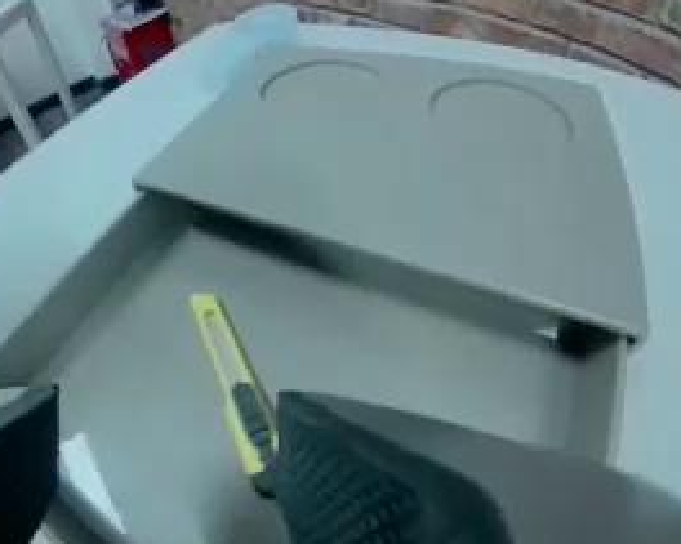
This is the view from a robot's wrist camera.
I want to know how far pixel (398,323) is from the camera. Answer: Roughly 0.185 m
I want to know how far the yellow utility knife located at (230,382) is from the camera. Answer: Roughly 0.163 m
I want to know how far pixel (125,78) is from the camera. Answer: Roughly 1.479 m
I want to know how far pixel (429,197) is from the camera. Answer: Roughly 0.171 m
